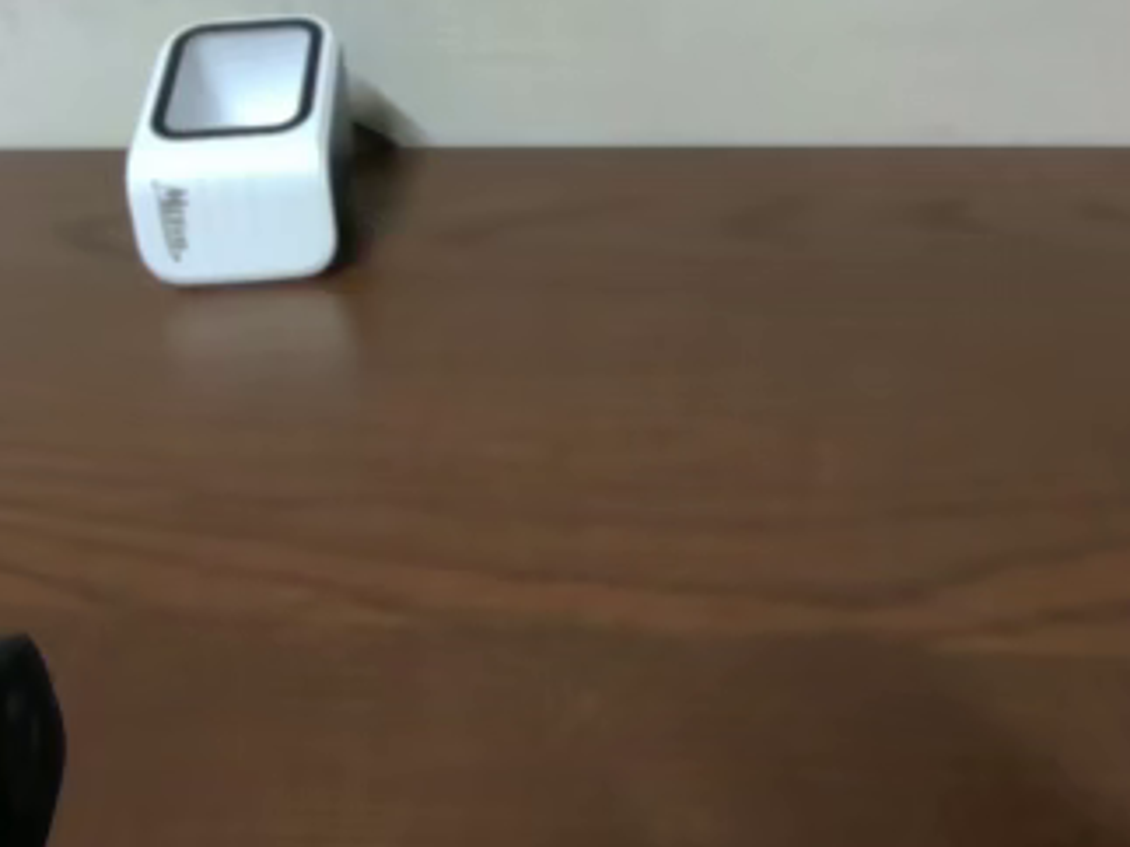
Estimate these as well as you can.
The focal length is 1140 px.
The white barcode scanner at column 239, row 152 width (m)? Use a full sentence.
The width of the white barcode scanner at column 239, row 152 is 0.092m.

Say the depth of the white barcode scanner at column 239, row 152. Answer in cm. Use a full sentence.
The white barcode scanner at column 239, row 152 sits 48.4cm from the camera.

